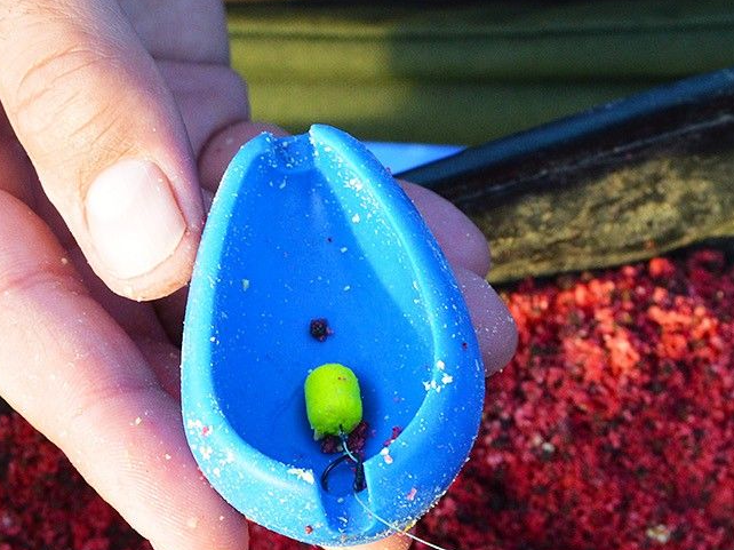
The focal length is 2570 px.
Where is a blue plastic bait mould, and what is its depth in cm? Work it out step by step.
Position in the image: (313, 311)
Edge pixels: (296, 138), (353, 542)
Apparent size = √((353 - 296)² + (542 - 138)²) = 408 px
Actual size ≈ 7.1 cm
Distance from the camera = focal length · actual size / apparent size = 2570 · 7.1 / 408 = 44.7 cm
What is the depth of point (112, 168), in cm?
44.9
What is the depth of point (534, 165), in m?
0.518
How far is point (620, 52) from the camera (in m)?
0.641
